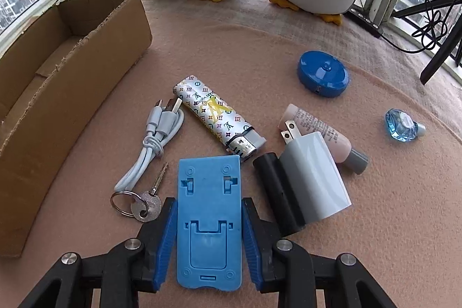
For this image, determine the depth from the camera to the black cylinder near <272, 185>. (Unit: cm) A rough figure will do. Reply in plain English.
Relative to the camera, the black cylinder near <272, 185> sits at a depth of 12 centimeters.
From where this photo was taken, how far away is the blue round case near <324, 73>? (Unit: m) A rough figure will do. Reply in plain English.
From the lens, the blue round case near <324, 73> is about 0.16 meters away.
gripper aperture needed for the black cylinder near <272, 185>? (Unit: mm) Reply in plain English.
A grasp on the black cylinder near <272, 185> requires a jaw opening of about 16 millimeters.
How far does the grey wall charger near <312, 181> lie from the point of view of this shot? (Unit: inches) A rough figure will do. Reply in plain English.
The grey wall charger near <312, 181> lies at roughly 4 inches from the camera.
